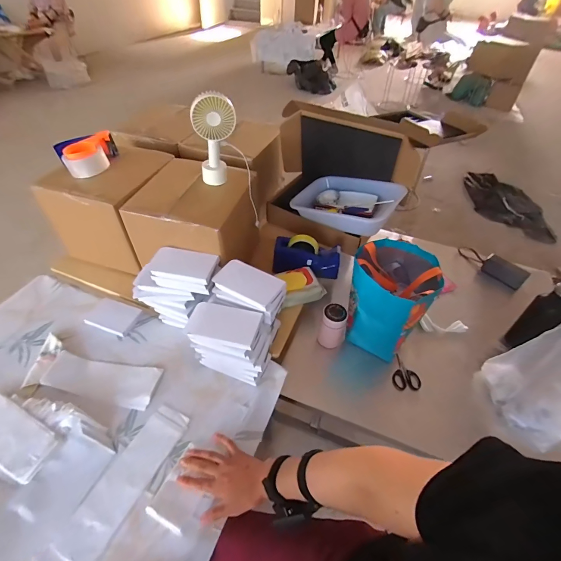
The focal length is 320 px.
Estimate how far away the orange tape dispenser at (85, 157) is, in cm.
88.2
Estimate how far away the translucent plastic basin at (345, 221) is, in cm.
109.5
